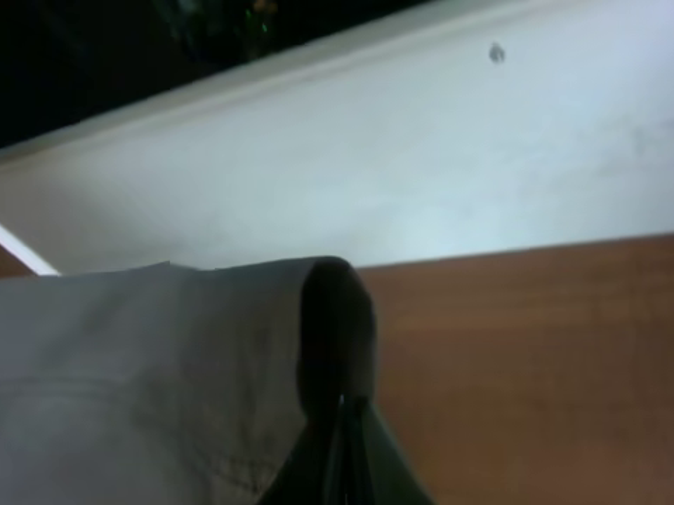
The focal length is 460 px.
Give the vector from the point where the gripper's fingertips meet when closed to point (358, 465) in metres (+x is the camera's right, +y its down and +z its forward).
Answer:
(0.002, -0.004, -0.030)

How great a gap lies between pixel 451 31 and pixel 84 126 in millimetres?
594

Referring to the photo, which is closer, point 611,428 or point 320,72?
point 611,428

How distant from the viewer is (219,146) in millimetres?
726

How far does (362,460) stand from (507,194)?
26.91 inches

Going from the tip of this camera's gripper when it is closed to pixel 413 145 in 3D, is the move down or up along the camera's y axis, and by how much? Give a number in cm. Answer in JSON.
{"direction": "up", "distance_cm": 19.0}

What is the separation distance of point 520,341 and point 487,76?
36.1cm

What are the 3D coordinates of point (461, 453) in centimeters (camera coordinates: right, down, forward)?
(15.4, 24.9, 55.8)

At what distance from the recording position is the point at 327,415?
3.17 inches

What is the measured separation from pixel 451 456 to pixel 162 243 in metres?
0.677

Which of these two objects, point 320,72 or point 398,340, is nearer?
point 320,72

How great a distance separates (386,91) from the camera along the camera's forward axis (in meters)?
0.608

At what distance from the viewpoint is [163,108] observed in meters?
0.687

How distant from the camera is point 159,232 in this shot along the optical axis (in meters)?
0.908

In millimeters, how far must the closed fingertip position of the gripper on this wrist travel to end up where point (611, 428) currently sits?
554

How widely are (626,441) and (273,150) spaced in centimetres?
60.3

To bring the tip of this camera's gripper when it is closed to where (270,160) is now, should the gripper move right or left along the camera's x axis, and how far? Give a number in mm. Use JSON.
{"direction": "left", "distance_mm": 107}

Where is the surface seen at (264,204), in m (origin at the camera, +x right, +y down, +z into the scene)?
(-0.126, -0.085, 0.800)

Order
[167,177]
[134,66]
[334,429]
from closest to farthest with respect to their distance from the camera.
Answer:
[334,429]
[167,177]
[134,66]

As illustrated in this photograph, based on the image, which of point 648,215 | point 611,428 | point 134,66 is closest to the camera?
point 611,428

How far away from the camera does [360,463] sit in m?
0.065

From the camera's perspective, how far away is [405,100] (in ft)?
2.005

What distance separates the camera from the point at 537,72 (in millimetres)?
550

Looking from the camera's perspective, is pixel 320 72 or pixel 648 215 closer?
pixel 320 72

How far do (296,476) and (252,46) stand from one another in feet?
4.610

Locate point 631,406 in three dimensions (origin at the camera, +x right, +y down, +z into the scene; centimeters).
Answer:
(34.6, 18.1, 52.5)

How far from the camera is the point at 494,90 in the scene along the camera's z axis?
0.578 m
